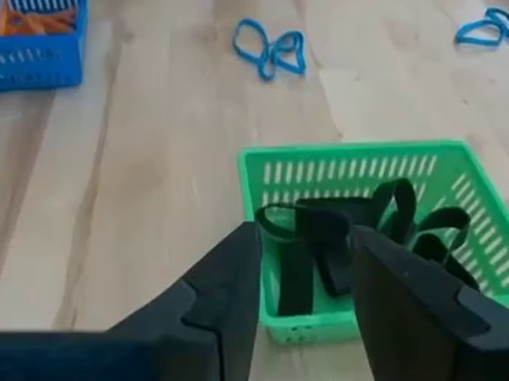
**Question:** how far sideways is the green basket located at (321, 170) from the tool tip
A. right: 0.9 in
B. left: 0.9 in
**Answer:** A

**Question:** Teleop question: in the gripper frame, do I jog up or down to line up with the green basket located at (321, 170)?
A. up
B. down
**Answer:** B

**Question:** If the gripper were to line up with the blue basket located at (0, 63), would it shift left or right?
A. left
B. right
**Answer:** A

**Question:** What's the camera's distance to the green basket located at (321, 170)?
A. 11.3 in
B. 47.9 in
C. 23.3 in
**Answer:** A

